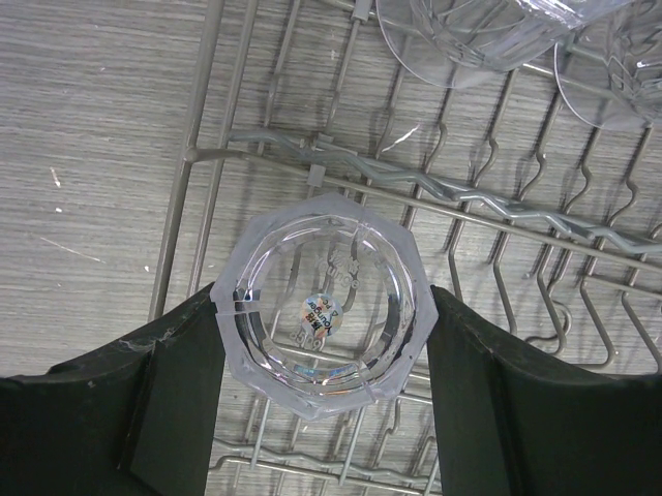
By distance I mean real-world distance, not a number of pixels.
The Euclidean distance from point (236,343) to point (418,78) measures 166 millimetres.
From the viewpoint of this photo, point (264,226) is 127 millimetres away.
Of point (582,347) and point (297,153), the camera is closer to point (297,153).
Relative to the camera, point (236,343) sits at a depth of 126 millimetres.
